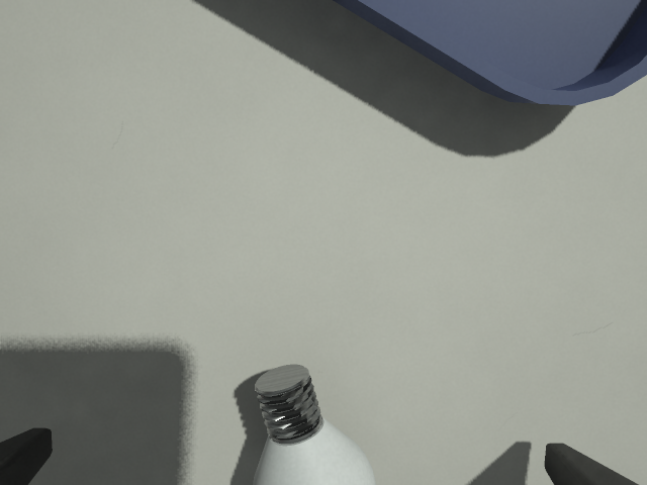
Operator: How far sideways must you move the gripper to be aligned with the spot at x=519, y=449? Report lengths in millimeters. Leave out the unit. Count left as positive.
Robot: -51
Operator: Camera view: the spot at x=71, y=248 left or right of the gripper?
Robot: left
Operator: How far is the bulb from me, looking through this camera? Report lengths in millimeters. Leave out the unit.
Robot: 116
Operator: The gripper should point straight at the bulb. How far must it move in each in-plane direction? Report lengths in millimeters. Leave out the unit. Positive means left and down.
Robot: (-2, -8)
